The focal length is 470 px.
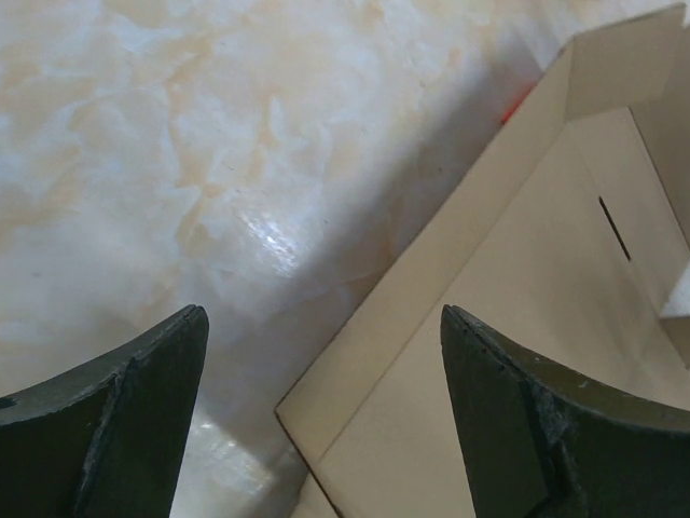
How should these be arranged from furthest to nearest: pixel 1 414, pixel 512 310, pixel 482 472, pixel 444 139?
pixel 512 310 → pixel 444 139 → pixel 482 472 → pixel 1 414

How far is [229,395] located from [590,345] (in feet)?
0.814

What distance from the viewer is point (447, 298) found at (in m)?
0.254

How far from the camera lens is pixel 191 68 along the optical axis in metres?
0.187

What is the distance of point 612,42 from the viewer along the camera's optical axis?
10.59 inches

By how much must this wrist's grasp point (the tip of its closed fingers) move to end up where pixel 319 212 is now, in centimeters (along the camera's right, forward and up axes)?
(-0.5, 6.6, 4.1)

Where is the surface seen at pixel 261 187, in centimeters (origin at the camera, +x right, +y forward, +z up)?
(-3.7, 20.1, 3.1)

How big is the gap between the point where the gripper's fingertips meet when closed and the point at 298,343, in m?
0.063

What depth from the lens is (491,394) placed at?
0.344 ft

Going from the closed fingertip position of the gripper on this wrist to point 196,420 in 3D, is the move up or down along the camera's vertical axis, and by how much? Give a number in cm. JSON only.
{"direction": "down", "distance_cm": 4.5}

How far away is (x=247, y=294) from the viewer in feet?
0.643

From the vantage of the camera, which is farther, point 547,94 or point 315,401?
point 547,94

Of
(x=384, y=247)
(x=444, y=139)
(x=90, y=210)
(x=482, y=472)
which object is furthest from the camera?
(x=444, y=139)

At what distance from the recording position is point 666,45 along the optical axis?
0.268 meters

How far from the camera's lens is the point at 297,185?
0.688 ft

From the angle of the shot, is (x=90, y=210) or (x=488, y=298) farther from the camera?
(x=488, y=298)

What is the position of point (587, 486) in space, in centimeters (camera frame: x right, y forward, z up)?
(3.4, 6.7, -3.2)

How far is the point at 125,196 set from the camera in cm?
17.2

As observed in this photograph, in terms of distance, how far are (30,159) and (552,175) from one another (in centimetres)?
28.5

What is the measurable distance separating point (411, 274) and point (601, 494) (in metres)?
0.155

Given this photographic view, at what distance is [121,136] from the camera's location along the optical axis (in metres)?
0.172

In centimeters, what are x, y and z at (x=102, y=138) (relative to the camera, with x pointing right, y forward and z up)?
(-9.0, 16.9, 4.5)

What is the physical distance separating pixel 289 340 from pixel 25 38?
5.96 inches

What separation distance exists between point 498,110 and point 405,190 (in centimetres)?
8.9

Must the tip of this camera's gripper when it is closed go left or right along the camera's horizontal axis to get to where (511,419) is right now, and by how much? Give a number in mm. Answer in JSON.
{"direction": "right", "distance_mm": 40}

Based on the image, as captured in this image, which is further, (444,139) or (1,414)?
(444,139)

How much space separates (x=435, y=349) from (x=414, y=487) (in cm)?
7.1
